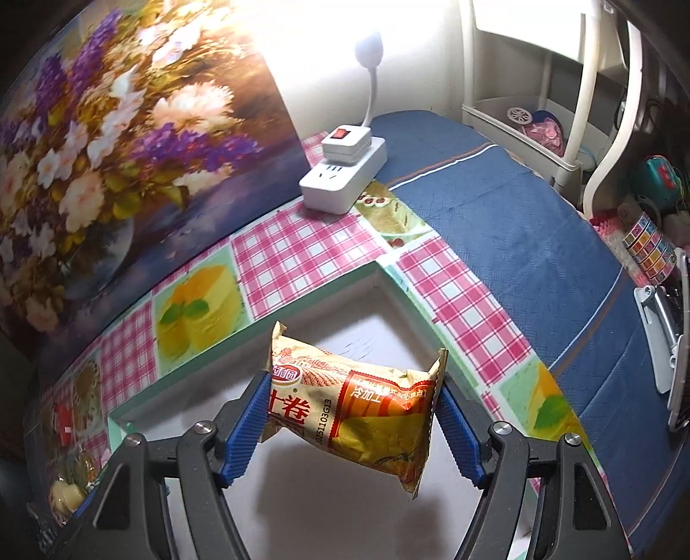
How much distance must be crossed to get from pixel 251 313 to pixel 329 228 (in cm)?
10.5

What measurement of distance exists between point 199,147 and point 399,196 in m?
0.207

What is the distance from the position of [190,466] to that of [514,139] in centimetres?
47.9

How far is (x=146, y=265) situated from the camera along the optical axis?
237 mm

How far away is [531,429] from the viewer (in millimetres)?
132

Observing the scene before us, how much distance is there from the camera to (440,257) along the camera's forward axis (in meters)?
0.205

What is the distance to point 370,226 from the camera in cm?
23.2

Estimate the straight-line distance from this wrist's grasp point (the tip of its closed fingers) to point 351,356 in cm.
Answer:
4.9

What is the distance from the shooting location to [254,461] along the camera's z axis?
0.504 feet

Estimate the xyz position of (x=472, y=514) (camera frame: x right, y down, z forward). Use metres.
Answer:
(0.078, 0.133, 0.114)

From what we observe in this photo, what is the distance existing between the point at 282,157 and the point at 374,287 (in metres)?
0.169

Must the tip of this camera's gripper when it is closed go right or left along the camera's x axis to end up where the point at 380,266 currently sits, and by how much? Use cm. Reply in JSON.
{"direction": "right", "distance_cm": 2.0}

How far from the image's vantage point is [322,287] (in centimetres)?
17.5

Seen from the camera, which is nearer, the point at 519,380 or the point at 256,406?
the point at 256,406

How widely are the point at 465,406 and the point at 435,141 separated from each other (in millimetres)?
330

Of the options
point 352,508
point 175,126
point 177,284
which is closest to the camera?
point 352,508

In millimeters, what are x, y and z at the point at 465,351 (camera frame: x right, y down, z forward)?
(80, 33, 167)

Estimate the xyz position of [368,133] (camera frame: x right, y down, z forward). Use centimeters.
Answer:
(1.9, -17.2, 22.7)

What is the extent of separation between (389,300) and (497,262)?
0.099 m

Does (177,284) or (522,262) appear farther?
(177,284)

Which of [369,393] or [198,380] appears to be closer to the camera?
[369,393]

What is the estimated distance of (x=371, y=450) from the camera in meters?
0.092

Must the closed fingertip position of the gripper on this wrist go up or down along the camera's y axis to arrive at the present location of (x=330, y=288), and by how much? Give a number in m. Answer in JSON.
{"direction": "up", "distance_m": 0.047}

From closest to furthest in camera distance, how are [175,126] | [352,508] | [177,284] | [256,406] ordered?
[256,406] → [352,508] → [175,126] → [177,284]

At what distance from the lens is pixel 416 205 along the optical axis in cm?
23.6

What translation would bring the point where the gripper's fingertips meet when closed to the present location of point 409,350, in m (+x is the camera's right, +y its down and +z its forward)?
(0.039, -0.005, 0.044)

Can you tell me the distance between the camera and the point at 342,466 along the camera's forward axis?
0.145 meters
